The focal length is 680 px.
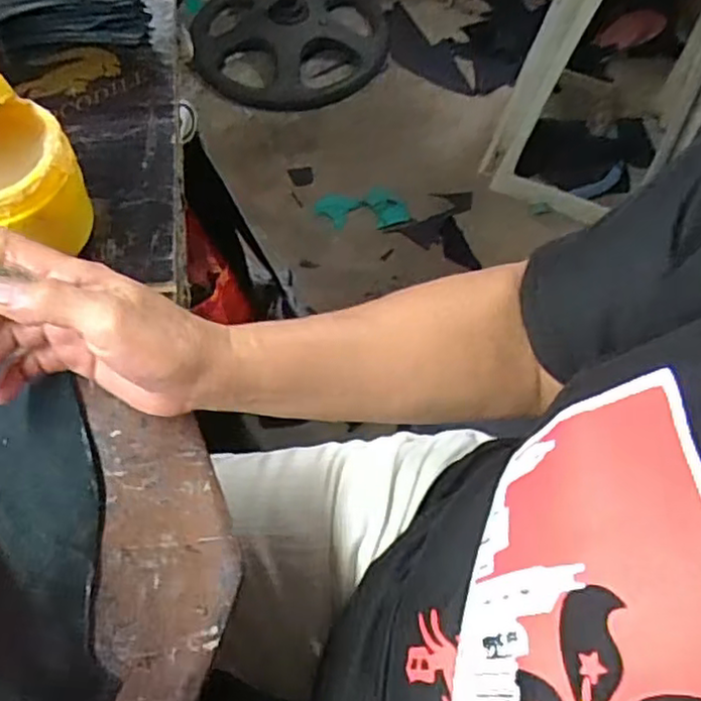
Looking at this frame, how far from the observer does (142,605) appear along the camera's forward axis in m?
0.334

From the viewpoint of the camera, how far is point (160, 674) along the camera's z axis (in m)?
0.321

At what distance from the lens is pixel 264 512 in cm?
47.0

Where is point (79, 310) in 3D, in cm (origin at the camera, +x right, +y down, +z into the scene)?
(-12.5, -1.9, 29.5)

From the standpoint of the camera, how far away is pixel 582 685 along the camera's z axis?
233 mm

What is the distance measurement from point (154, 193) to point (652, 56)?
1.381 metres

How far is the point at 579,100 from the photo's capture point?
56.29 inches

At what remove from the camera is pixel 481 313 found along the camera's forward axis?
15.43 inches

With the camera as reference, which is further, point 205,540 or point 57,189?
point 57,189

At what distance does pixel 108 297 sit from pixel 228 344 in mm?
66

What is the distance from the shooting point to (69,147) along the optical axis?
398 millimetres

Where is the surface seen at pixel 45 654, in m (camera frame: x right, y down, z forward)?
(-0.142, 0.140, 0.302)

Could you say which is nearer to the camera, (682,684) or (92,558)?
(682,684)

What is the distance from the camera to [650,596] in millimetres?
225

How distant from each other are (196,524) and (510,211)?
1165 millimetres

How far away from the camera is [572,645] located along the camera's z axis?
0.239 metres

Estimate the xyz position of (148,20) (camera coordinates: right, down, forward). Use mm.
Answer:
(-172, -281, 547)

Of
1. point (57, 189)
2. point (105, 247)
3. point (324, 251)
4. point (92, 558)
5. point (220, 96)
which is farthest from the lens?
point (220, 96)

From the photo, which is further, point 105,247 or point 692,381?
point 105,247

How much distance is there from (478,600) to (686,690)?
0.274 feet

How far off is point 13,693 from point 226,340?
7.35 inches

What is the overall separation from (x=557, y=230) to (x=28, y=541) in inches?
49.13

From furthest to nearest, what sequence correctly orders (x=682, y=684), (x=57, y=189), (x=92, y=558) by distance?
(x=57, y=189) → (x=92, y=558) → (x=682, y=684)
